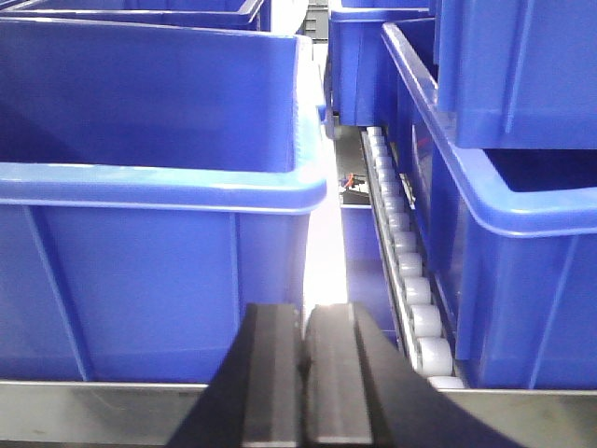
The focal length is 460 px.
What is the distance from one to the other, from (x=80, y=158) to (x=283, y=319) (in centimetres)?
55.0

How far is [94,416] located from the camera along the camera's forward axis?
0.326 m

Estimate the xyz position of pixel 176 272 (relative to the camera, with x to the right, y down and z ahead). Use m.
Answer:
(-0.070, 0.037, 0.265)

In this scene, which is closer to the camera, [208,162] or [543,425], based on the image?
[543,425]

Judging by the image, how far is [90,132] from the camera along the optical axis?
560mm

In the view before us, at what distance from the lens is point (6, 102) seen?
1.778 ft

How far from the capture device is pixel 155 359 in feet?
1.016

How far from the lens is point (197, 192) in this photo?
227mm

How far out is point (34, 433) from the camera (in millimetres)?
338

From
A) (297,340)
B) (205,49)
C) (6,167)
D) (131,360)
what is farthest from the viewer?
(205,49)

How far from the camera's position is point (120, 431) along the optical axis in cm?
33.3

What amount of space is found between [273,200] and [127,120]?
38.9 centimetres

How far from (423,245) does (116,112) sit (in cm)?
38.4

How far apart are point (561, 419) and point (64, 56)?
57.7 cm

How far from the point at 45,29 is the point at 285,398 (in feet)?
1.812

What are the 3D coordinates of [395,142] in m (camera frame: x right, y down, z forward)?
(0.141, -0.096, 0.676)

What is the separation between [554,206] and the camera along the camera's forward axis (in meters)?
0.230

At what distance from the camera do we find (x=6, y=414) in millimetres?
327

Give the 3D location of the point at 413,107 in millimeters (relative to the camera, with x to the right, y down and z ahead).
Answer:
(119, -104, 480)

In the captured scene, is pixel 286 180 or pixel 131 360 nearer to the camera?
pixel 286 180

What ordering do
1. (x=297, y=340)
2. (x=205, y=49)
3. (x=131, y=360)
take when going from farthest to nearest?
(x=205, y=49)
(x=131, y=360)
(x=297, y=340)

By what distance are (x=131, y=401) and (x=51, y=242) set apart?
0.134 m
